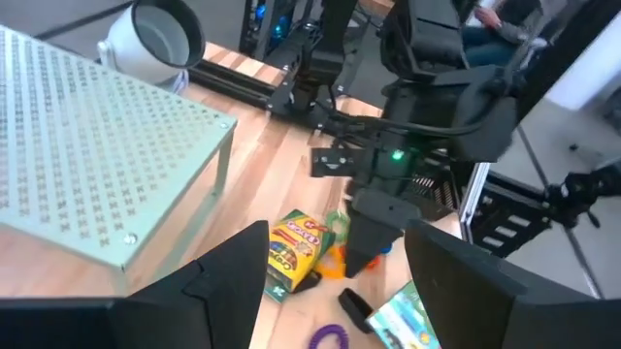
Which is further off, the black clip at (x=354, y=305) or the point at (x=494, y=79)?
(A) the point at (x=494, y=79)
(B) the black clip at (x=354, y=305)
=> B
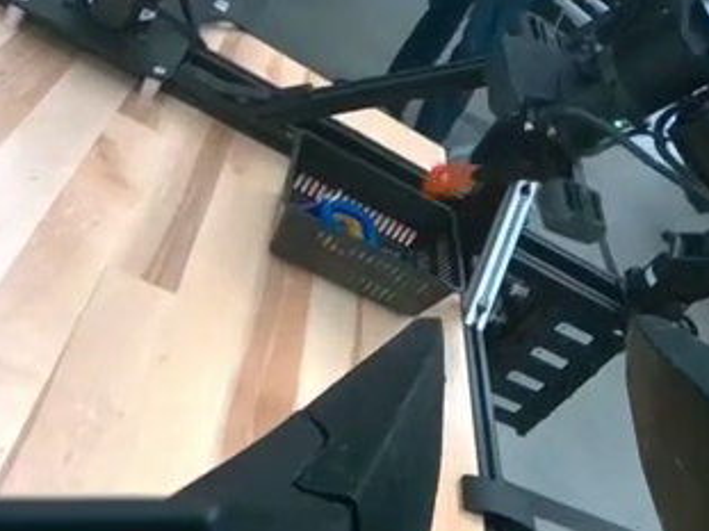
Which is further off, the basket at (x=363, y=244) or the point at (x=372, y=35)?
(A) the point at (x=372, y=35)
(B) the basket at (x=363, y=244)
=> A
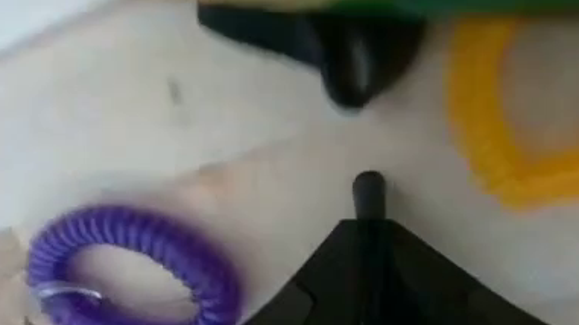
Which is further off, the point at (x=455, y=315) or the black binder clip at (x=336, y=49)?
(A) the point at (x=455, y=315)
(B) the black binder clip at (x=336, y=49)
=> B
